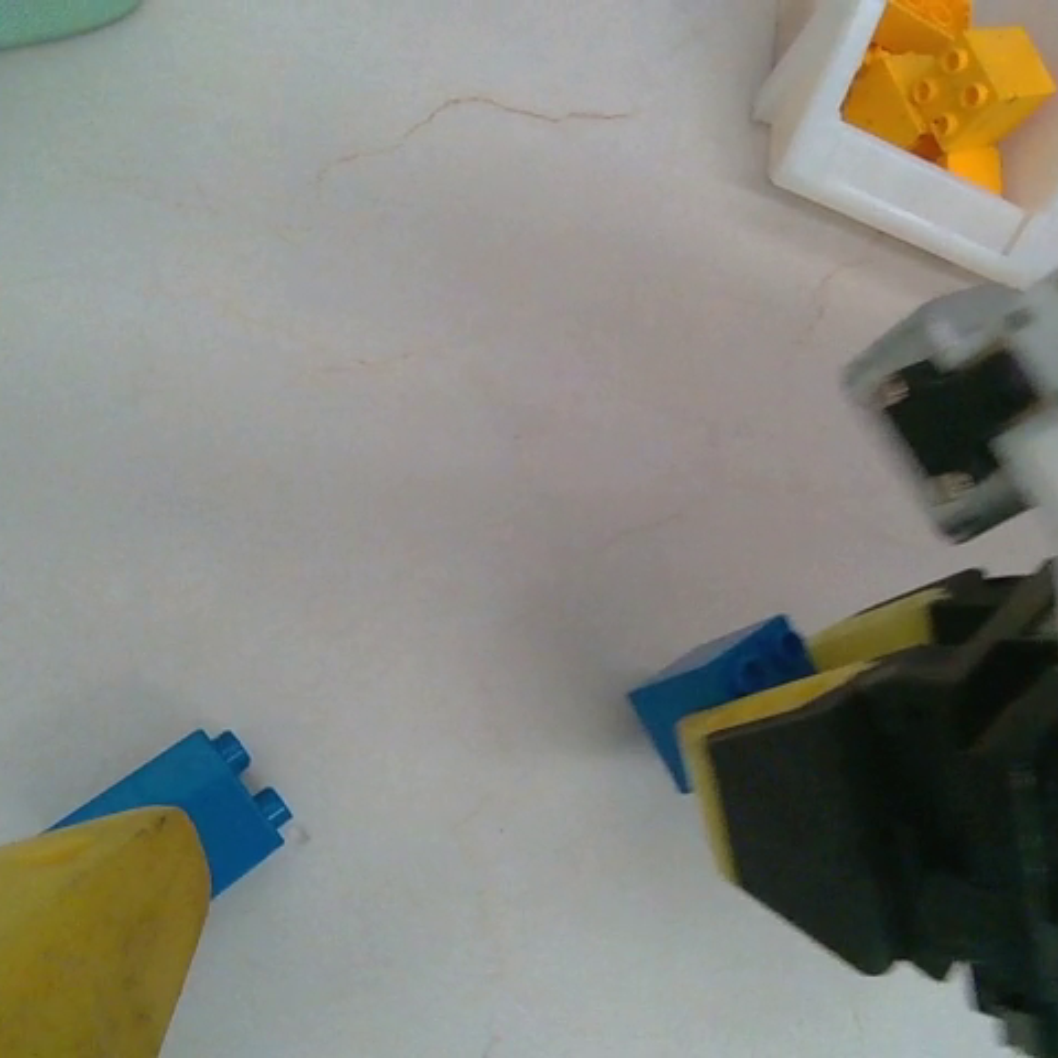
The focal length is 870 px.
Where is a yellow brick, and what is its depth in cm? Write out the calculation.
Pixel: (984, 82)
Opposite edges: (931, 127), (1033, 46)
Span in the image = √((1033 − 931)² + (127 − 46)²) = 130 px
Physical span ≈ 4.9 cm
Depth = focal length × physical span / span in the image = 870 × 4.9 / 130 = 32.8 cm
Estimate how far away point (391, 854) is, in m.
0.224
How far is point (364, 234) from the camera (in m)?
0.275
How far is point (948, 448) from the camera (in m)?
0.147
